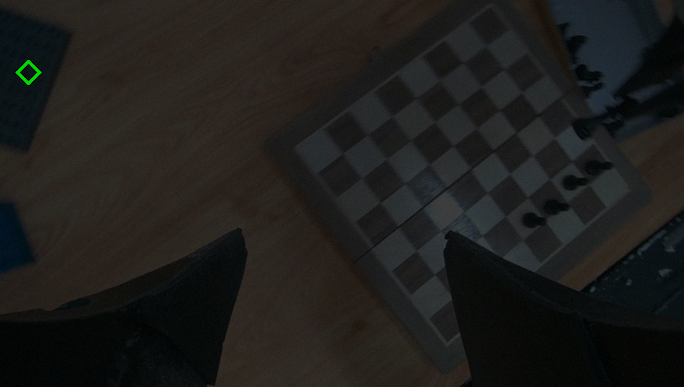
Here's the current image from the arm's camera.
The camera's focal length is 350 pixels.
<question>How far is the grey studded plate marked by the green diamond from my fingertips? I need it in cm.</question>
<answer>38.0 cm</answer>
